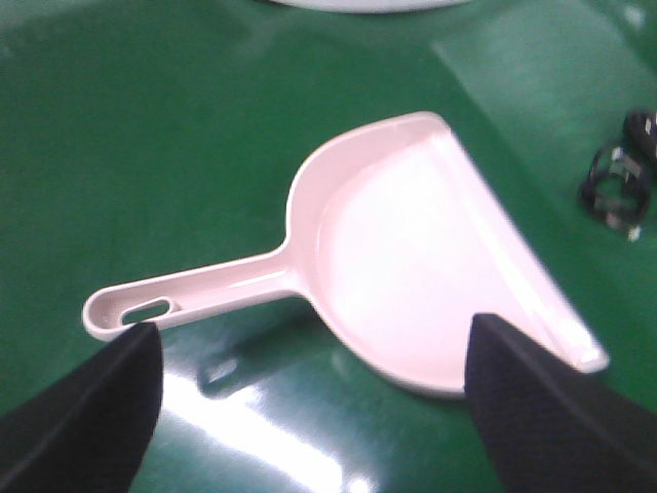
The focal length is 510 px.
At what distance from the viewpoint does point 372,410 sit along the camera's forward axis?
0.331 m

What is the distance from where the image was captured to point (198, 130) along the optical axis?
0.482 metres

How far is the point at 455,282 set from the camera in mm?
366

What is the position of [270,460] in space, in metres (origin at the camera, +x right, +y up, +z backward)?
(-0.027, -0.150, -0.324)

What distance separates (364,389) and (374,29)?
1.195ft

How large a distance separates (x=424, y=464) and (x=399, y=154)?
0.233m

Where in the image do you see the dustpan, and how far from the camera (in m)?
(431, 257), 0.379 m

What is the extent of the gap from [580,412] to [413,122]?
34.6 centimetres

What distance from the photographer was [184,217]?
0.431m

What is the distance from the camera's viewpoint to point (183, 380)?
14.11 inches

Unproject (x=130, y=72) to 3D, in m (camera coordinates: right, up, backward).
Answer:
(-0.192, 0.160, -0.538)

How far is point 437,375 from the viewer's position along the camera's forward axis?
334 millimetres

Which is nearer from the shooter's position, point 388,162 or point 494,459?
point 494,459

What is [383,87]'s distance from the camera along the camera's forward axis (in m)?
0.479

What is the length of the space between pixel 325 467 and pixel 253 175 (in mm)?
241

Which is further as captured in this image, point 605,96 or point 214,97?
point 214,97

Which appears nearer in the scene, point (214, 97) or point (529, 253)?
point (529, 253)

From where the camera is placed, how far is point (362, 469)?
314 millimetres
